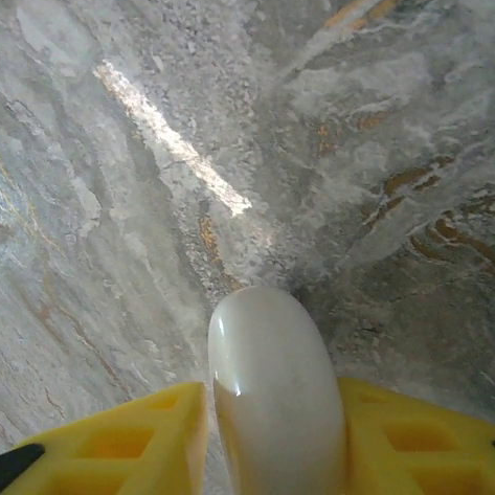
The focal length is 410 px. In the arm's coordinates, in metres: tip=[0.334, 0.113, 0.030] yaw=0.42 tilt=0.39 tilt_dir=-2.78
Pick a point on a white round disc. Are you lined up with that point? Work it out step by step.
White round disc: pixel (277, 380)
Spot straight below the gripper: (267, 399)
Error right in the image ≈ 0.008 m
Error up in the image ≈ 0.020 m
Image right, in the arm's axes = (cos(yaw), sin(yaw)) = (cos(0.42), sin(0.42)) = (0.913, 0.408)
Image up, in the arm's axes = (-sin(yaw), cos(yaw)) = (-0.408, 0.913)
Move = error right · image right + error up · image up = 0.008 · (0.913, 0.408) + 0.020 · (-0.408, 0.913) = (-0.001, 0.022) m
Target = tip + move = (0.334, 0.113) + (-0.001, 0.022) = (0.333, 0.135) m
Distance to move = √((-0.001)² + 0.022²) = 0.022 m
Lined up (within 0.02 m)? 0.022 ≥ 0.02, so no
